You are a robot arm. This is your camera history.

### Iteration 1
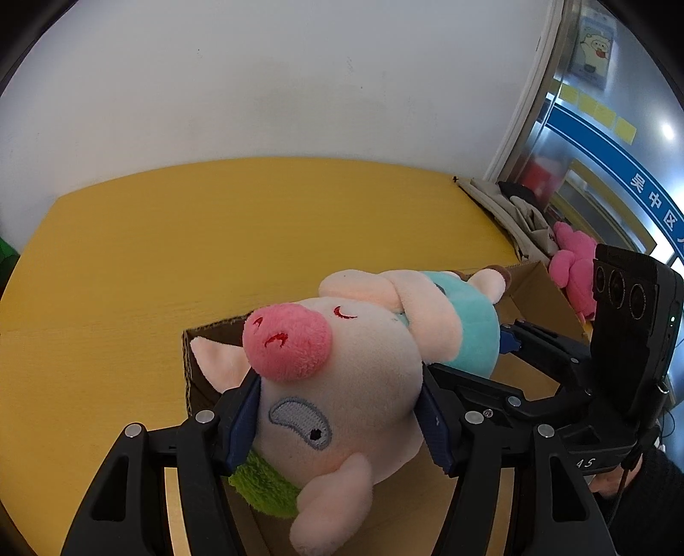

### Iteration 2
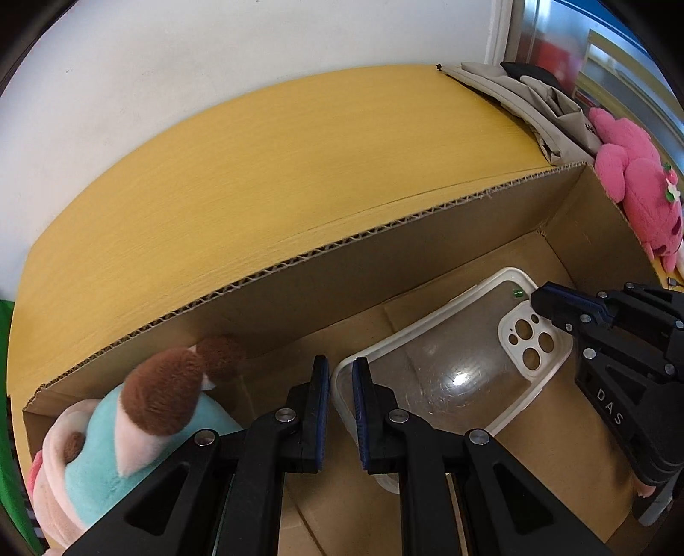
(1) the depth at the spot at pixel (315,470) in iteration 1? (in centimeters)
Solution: 8.0 cm
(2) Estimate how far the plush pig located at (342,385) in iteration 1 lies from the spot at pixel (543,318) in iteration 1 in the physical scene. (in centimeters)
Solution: 37.0 cm
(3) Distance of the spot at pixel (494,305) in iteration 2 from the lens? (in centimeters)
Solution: 16.1 cm
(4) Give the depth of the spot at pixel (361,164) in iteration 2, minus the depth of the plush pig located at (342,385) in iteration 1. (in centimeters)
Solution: 15.8 cm
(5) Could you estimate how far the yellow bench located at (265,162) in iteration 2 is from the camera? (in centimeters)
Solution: 25.9 cm
